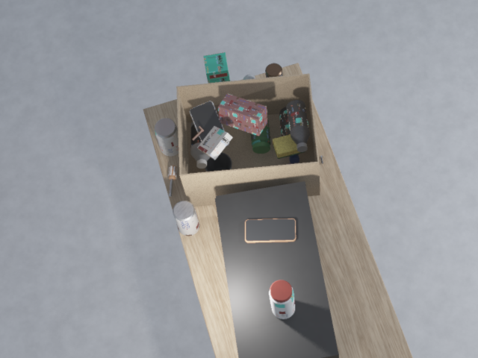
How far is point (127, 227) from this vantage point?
13.078ft

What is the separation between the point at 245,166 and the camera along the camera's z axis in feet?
9.860

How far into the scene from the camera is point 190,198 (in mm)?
2910

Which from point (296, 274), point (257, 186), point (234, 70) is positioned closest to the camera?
point (296, 274)

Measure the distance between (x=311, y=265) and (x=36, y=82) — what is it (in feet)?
6.918

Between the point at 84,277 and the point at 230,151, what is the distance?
3.822 feet

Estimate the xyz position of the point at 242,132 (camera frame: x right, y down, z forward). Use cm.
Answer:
(1.1, -14.8, 305.9)

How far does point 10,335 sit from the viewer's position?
12.553ft

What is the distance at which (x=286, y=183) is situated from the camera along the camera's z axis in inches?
112.33

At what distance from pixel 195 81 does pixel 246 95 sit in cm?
133.5

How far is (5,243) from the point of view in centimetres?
400.2

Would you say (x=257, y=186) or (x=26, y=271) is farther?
(x=26, y=271)

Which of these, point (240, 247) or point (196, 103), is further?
point (196, 103)

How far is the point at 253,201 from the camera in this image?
2.769 metres

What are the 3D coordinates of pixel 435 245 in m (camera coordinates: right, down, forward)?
(0.781, 0.262, 3.840)

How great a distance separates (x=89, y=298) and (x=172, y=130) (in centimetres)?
119.1

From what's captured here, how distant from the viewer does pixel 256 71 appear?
4.263 metres

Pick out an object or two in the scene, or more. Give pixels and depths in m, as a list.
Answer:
- jar [281, 299]: 2.477 m
